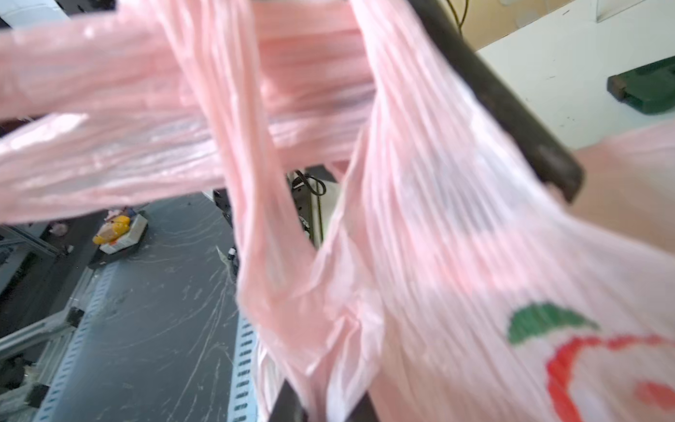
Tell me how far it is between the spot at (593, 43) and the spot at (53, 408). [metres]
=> Approximately 0.932 metres.
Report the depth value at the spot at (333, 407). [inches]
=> 2.9 inches from the camera.
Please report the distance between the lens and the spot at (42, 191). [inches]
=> Maybe 2.7 inches.
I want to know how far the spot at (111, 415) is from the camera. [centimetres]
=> Its depth is about 43.6 centimetres.
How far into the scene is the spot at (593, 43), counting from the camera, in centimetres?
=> Estimated at 45.1 centimetres.
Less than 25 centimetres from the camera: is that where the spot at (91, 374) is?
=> no
